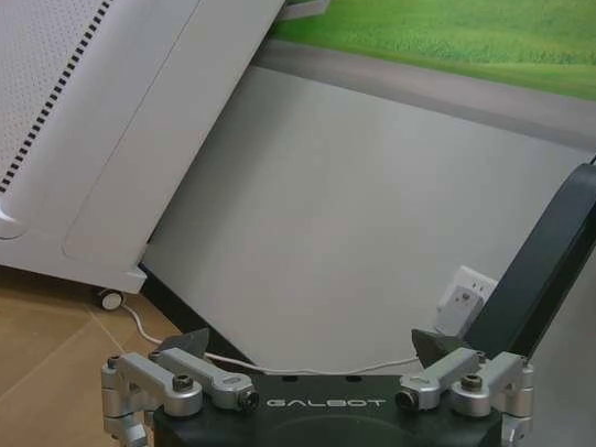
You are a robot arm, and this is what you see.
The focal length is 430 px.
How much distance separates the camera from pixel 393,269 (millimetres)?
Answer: About 808 millimetres
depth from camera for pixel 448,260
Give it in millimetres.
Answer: About 761 millimetres
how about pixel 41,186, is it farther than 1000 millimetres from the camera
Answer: No
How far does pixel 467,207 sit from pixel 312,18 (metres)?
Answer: About 0.674 metres
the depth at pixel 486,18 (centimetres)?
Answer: About 87.8 centimetres
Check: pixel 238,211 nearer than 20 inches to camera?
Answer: No
